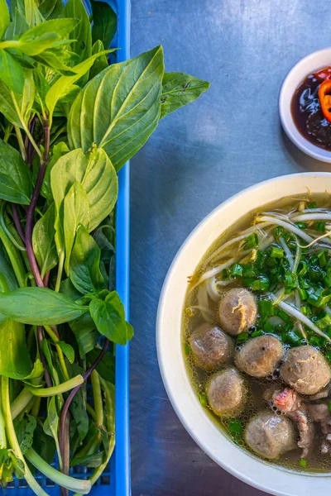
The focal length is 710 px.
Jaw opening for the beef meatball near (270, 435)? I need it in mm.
About 27 mm.
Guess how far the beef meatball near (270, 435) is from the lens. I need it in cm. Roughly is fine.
38 cm, roughly.
